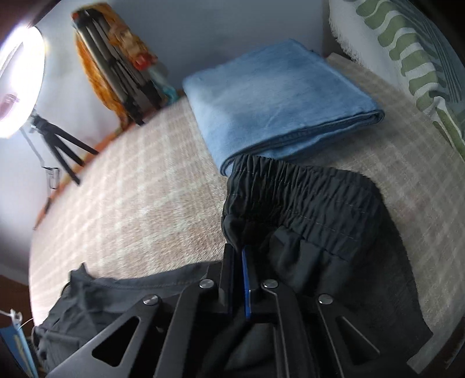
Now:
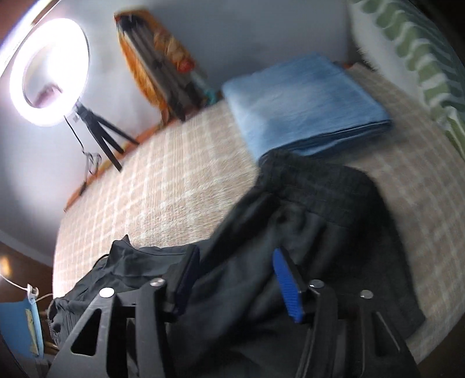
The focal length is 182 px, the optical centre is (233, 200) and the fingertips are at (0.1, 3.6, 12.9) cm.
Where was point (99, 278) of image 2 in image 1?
[67, 310]
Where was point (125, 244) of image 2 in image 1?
[81, 275]
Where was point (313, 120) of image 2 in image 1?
[290, 112]
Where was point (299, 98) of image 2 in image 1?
[272, 88]
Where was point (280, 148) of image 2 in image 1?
[249, 150]
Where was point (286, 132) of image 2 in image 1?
[258, 128]
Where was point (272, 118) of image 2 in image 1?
[239, 113]
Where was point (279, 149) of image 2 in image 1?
[248, 151]
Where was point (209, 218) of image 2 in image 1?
[167, 243]
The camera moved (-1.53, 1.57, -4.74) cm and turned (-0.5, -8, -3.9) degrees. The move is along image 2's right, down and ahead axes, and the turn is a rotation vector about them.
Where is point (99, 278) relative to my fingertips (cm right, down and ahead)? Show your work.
Match in image 1: (67, 310)
Lens distortion: too large to triangulate
Depth by eye: about 22.6 cm
Right of the camera: about -22.9 cm
Down from the camera: about 13.4 cm
Offset = (right, down, depth) - fingertips = (-22.9, 13.4, 22.6) - (0.1, 3.6, 12.9) = (-23.0, 9.8, 9.7) cm
Would the fingertips close on that exact spot? no
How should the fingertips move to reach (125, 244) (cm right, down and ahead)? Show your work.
Match in image 1: (81, 275)
Lens distortion: too large to triangulate
Depth by eye: about 23.3 cm
Right of the camera: about -16.2 cm
Down from the camera: about 6.5 cm
Offset = (right, down, depth) - fingertips = (-16.2, 6.5, 23.3) - (0.1, 3.6, 12.9) = (-16.3, 2.9, 10.4) cm
Would the fingertips close on that exact spot? no
